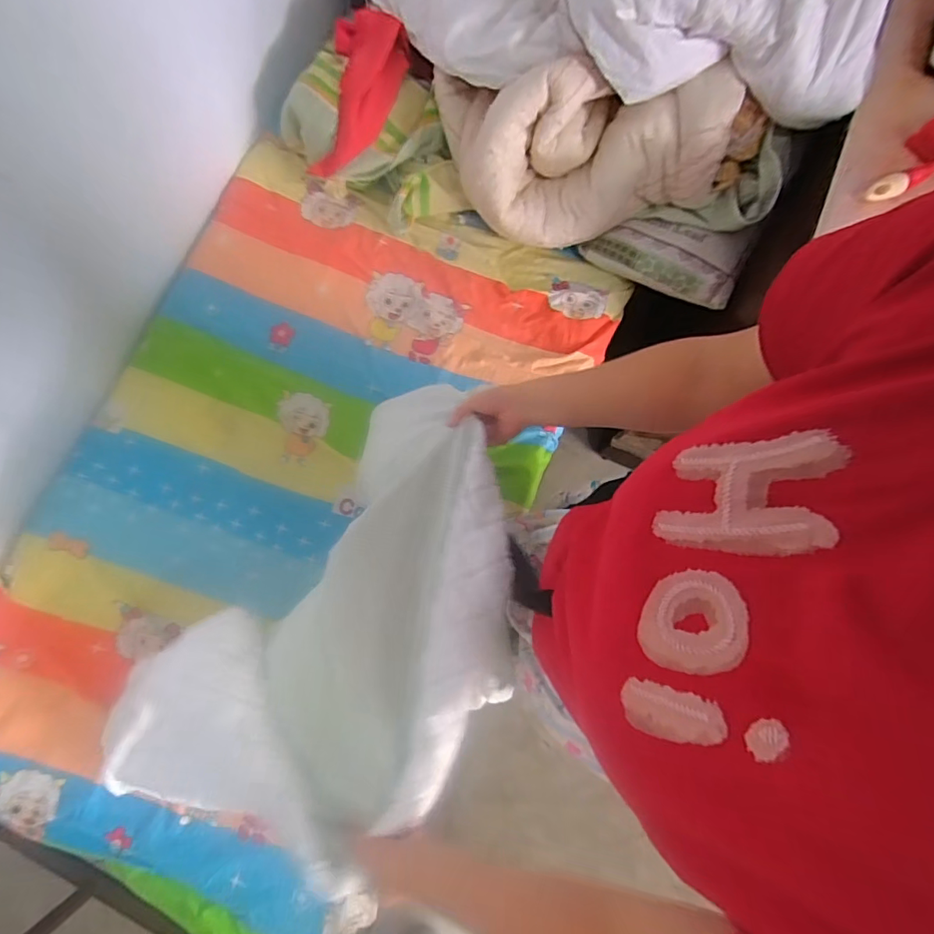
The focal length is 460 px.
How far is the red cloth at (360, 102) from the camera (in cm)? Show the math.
Endpoints: (364, 5), (334, 175)
Real size ~ 38.0 cm
Size in pixels = sqrt((364 - 334)**2 + (175 - 5)**2) = 173 px
Distance = focal length * real size / size in pixels = 460 * 38.0 / 173 = 101.0 cm
